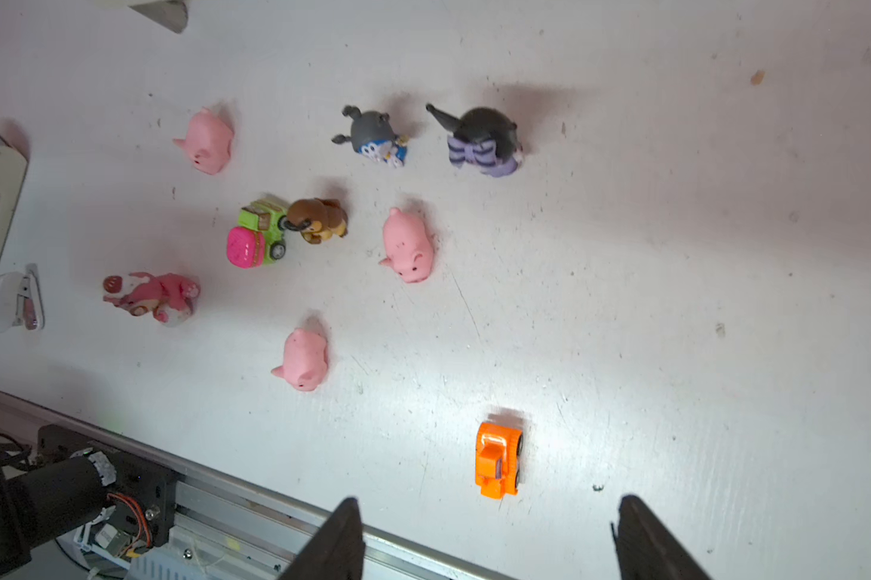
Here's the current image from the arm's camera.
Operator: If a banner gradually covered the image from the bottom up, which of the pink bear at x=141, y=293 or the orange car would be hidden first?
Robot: The orange car.
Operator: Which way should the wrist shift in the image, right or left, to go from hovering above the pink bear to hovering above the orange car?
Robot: Right.
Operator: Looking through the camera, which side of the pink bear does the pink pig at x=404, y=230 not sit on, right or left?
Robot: Left.
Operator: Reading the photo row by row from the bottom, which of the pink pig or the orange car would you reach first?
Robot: The orange car.
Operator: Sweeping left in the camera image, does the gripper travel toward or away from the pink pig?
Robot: Toward.
